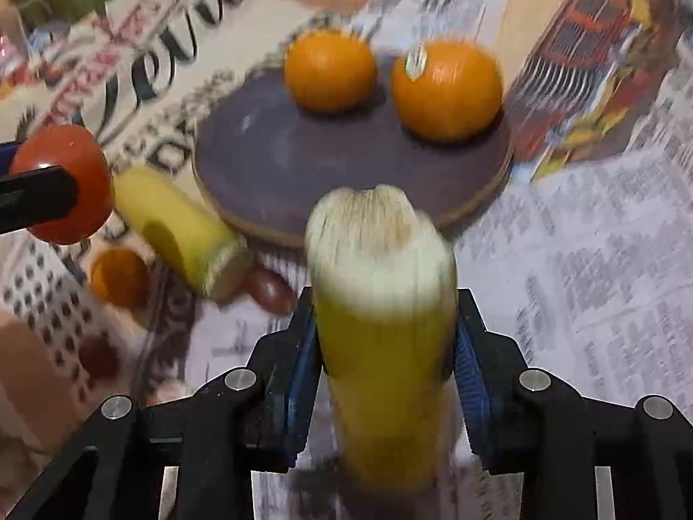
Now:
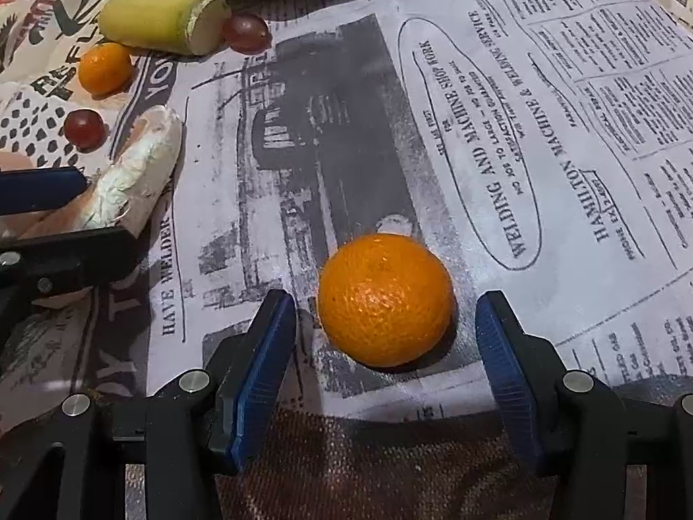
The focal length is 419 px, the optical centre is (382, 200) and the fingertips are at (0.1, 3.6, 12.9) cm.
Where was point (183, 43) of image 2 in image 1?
[202, 291]
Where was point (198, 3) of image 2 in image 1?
[216, 251]
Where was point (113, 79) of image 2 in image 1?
[127, 295]
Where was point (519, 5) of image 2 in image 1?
[575, 298]
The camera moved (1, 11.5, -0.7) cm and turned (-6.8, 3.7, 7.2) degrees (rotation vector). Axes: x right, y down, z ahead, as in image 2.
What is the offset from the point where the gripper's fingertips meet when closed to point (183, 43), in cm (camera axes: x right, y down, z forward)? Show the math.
Match in image 1: (202, 291)
Lens distortion: too large to triangulate
Estimated depth ≈ 18.8 cm
Right of the camera ≈ -10.3 cm
Down from the camera ≈ -8.1 cm
Offset = (right, down, depth) − fingertips = (-10.3, -8.1, 18.8) − (0.1, 3.6, 12.9) = (-10.4, -11.7, 5.9) cm
Would the fingertips close on that exact spot? no
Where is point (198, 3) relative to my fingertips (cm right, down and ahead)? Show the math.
Match in image 1: (216, 251)
Lens distortion: too large to triangulate
Estimated depth ≈ 18.4 cm
Right of the camera ≈ -9.6 cm
Down from the camera ≈ -10.2 cm
Offset = (right, down, depth) − fingertips = (-9.6, -10.2, 18.4) − (0.1, 3.6, 12.9) = (-9.7, -13.8, 5.5) cm
Would the fingertips close on that exact spot? no
